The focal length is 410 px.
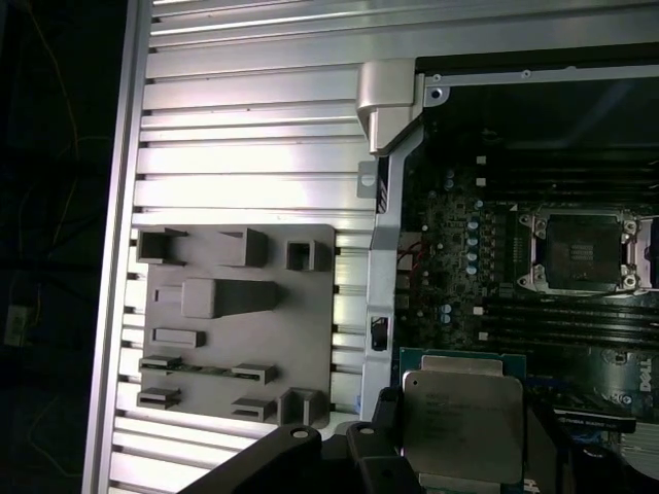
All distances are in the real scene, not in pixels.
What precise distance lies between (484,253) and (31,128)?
1.861 m

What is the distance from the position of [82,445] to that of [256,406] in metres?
1.379

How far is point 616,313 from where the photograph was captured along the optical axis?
0.341 m

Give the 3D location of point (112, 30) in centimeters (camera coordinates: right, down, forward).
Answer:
(-82.0, -85.6, 153.8)

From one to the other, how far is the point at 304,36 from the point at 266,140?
12.4 cm

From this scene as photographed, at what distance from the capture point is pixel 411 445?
0.160 meters

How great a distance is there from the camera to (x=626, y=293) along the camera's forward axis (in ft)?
1.113

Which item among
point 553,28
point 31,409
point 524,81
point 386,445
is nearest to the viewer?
point 386,445

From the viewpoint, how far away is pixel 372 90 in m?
0.253

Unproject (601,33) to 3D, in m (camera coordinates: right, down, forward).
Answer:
(0.259, -0.209, 0.381)

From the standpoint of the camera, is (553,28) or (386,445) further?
(553,28)

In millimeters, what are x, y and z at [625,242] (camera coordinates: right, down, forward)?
(253, -11, 342)

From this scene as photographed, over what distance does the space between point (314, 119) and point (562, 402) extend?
0.349 m

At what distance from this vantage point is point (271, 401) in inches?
16.39

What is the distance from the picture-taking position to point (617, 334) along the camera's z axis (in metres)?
0.340

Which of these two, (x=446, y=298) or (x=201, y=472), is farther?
(x=201, y=472)

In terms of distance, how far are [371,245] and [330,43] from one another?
0.301 meters

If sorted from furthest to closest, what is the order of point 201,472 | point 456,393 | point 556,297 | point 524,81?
point 201,472, point 556,297, point 524,81, point 456,393

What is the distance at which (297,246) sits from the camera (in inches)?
15.72

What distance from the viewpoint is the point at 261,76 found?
462 millimetres

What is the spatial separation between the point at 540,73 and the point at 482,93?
3.3 centimetres

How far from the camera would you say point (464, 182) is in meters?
0.377

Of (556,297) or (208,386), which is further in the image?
(208,386)
